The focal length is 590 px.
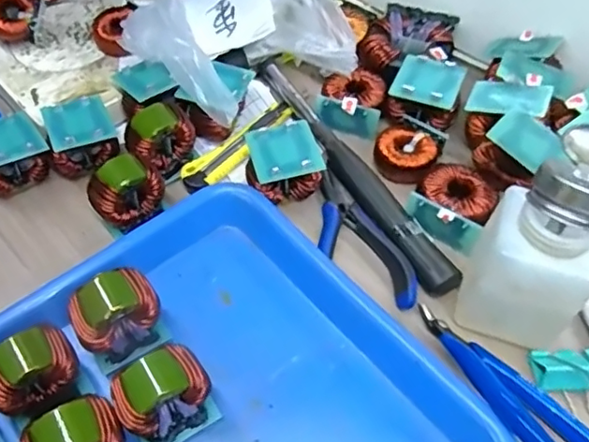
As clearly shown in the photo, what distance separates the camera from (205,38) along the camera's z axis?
480mm

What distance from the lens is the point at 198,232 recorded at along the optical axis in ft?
1.28

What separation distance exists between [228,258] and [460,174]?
169 mm

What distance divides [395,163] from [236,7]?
19.2 centimetres

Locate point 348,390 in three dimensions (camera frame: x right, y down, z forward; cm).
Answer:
(2.9, 9.7, 33.9)

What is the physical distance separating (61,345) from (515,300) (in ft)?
0.81

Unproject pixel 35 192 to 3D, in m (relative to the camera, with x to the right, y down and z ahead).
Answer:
(-0.199, -0.022, 0.427)

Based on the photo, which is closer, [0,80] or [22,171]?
[22,171]

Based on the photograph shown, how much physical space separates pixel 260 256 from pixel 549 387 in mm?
183

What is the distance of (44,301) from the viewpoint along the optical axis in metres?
0.34

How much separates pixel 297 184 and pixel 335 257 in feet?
0.21

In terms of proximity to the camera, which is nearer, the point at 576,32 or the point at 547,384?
the point at 547,384

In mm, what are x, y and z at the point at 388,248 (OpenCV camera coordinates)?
(59, 18, 393)

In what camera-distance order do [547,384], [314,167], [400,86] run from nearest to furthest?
[547,384] → [314,167] → [400,86]

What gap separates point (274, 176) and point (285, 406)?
144 mm

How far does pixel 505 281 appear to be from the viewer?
321 millimetres

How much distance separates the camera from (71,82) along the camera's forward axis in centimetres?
46.0

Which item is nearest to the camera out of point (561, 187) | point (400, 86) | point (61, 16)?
point (561, 187)

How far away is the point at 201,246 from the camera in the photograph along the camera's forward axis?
39.0 centimetres

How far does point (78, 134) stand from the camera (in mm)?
404

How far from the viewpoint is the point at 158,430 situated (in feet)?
1.00

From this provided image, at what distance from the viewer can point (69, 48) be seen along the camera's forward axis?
1.607 ft

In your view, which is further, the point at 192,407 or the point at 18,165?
the point at 18,165
